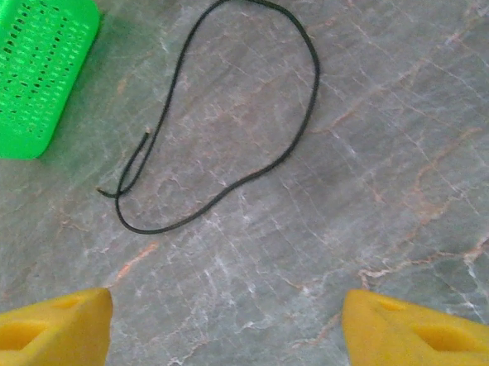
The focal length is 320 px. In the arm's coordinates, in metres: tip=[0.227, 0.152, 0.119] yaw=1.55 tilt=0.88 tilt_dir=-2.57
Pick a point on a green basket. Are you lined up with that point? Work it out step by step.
Green basket: at (34, 33)
Where the gripper would land if lowered straight down: (335, 284)
Error right in the image ≈ -0.242 m
Error up in the image ≈ 0.222 m
Image right, in the arm's axes = (cos(yaw), sin(yaw)) = (cos(1.55), sin(1.55)) = (0.021, 1.000)
Image up, in the arm's axes = (-sin(yaw), cos(yaw)) = (-1.000, 0.021)
Move = error right · image right + error up · image up = -0.242 · (0.021, 1.000) + 0.222 · (-1.000, 0.021) = (-0.227, -0.237) m
Target = tip + move = (0.227, 0.152) + (-0.227, -0.237) = (0.000, -0.085) m
Distance to move = √((-0.227)² + (-0.237)²) = 0.328 m
Lined up (within 0.02 m)? 0.328 ≥ 0.02, so no
